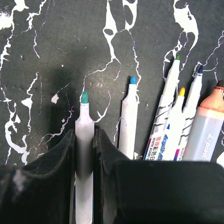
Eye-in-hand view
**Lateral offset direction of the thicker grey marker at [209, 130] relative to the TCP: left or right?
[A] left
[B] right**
[B]

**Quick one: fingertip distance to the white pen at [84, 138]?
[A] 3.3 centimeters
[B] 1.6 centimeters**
[B]

